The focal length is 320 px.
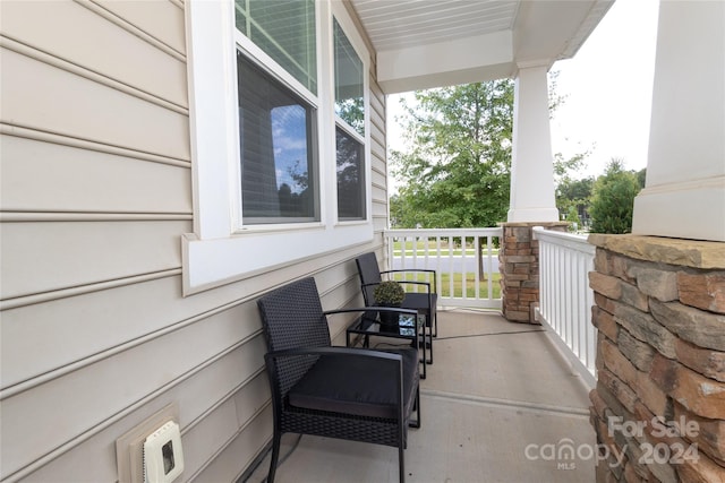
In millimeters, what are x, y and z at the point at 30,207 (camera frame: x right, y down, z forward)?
(-743, -76, 713)

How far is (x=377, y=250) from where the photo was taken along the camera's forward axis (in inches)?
164

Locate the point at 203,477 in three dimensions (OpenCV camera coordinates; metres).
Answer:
(-0.60, 0.90, 1.21)

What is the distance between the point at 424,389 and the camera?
7.39ft

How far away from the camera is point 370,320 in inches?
97.7

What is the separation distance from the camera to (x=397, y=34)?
3.47 m

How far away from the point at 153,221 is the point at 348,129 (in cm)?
215

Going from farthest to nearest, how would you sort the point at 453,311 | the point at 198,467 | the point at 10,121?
the point at 453,311, the point at 198,467, the point at 10,121

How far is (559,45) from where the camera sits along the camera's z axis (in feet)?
10.2

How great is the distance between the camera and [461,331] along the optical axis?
337cm

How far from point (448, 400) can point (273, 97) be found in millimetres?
2141

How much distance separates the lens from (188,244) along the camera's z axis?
1.11m

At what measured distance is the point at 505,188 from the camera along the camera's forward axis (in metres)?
6.34

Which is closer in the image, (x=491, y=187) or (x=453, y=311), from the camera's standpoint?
(x=453, y=311)

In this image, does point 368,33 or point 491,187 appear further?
point 491,187

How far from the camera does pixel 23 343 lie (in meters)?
0.70

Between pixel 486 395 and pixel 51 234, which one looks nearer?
pixel 51 234

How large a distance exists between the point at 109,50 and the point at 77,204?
0.44 metres

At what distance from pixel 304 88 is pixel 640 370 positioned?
2.12m

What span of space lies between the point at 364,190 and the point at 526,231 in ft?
6.03

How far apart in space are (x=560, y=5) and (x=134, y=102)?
3.05 metres

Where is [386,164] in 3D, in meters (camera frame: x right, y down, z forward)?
(0.34, -1.08, 4.50)

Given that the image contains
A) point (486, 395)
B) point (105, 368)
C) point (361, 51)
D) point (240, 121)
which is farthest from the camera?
point (361, 51)
